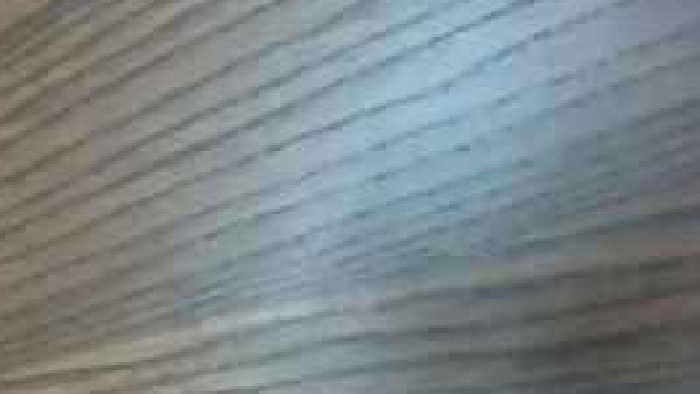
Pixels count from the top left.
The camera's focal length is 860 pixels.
straight-line distance point (286, 141) to point (434, 294) (inches): 2.4
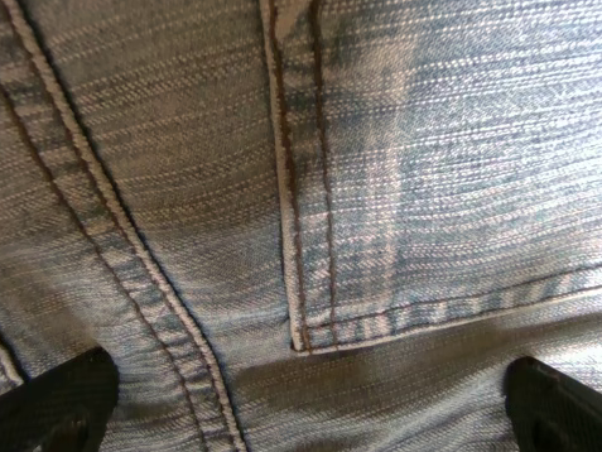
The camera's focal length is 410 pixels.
straight-line distance point (165, 424) to point (460, 51) (inches): 4.3
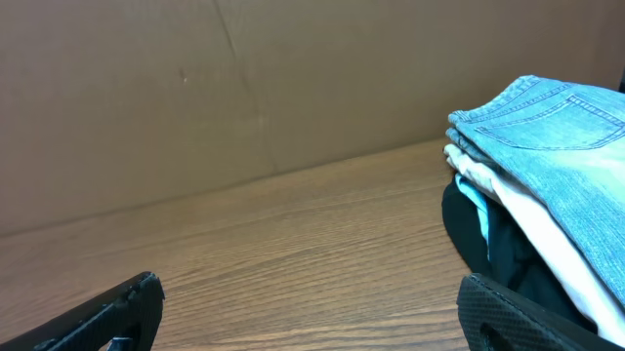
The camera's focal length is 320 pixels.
straight-line distance point (401, 280) to point (281, 305) (inches): 5.2
